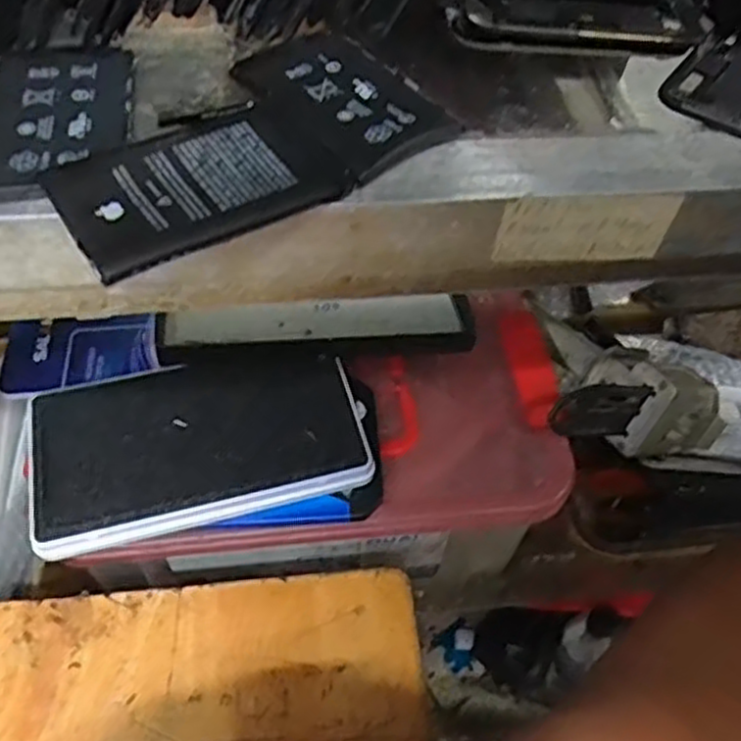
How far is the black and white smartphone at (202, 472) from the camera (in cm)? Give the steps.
Edge pixels: (28, 483), (355, 403)
Real size across the line of sight: about 19.1 cm
Size in pixels = sqrt((355 - 28)^2 + (483 - 403)^2) = 337 px
Focal length: about 750 px
Distance = focal length * real size / size in pixels = 750 * 19.1 / 337 = 42.5 cm
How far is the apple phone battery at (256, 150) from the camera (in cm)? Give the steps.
Edge pixels: (79, 249), (402, 79)
Real size across the line of sight: about 9.6 cm
Size in pixels = sqrt((402 - 79)^2 + (249 - 79)^2) = 365 px
Distance = focal length * real size / size in pixels = 750 * 9.6 / 365 = 19.7 cm
